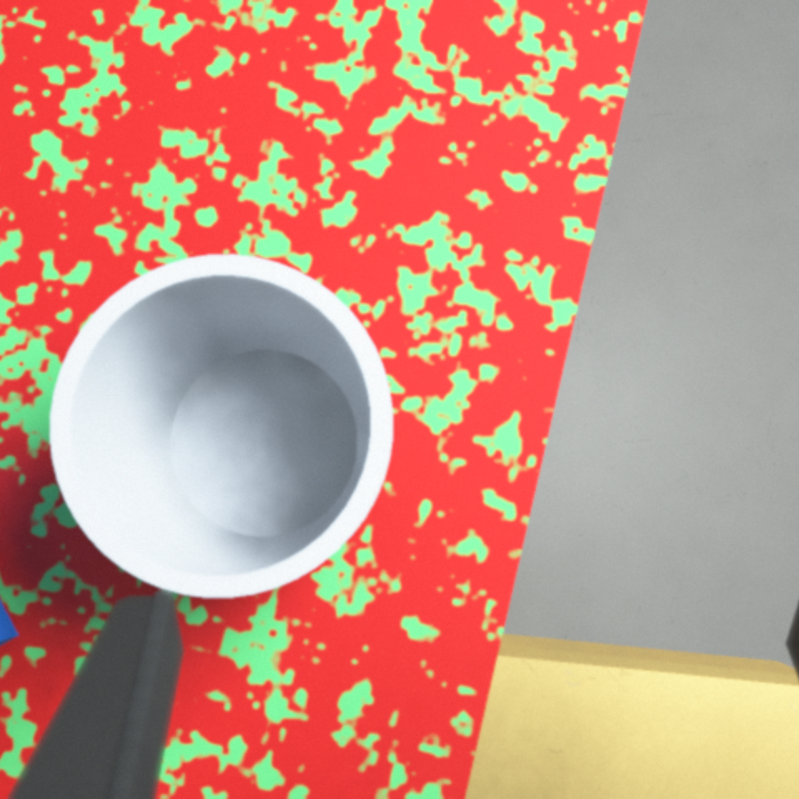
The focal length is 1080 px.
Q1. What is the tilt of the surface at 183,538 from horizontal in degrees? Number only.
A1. 82

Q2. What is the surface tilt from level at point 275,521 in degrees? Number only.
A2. 0

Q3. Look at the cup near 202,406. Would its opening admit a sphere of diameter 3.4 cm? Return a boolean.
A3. true

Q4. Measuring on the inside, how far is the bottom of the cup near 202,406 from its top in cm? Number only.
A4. 4.6

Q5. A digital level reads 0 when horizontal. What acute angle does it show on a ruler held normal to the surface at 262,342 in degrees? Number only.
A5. 12

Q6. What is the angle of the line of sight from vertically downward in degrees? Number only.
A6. 6

